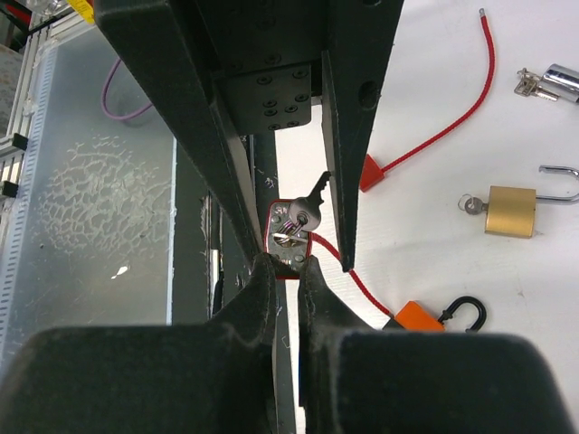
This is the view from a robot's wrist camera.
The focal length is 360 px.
- With focus locked on the brass padlock near (511, 205), does the key near (304, 208) sit behind the focus or in front of the focus?
1) in front of the focus
2) behind the focus
- 1
- When painting this scene from back to front, would the key near (304, 208) be painted after the brass padlock near (511, 205)?
1) no
2) yes
- 2
- Suppose wrapping paper unrolled sideways across the frame reached the brass padlock near (511, 205) first and the key near (304, 208) second. Which edge, left or right, did it start at?
1) left
2) right
- 2
- If a robot asked for the rightmost of the brass padlock near (511, 205) and the key near (304, 208) picked the brass padlock near (511, 205), did it make a mistake?
1) no
2) yes
- 1
